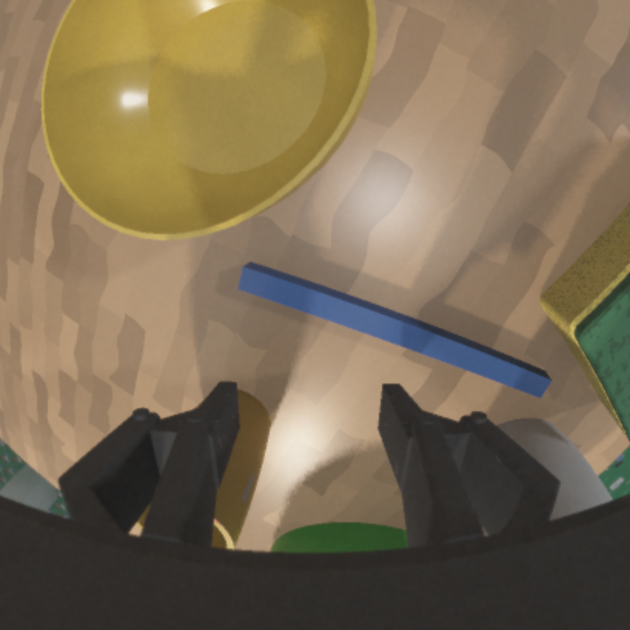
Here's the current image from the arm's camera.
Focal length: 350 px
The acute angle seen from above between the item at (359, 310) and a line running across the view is 17°.
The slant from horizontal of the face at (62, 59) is 88°.
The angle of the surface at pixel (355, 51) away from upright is 27°.
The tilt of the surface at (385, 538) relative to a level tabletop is 87°.
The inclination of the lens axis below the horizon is 66°.
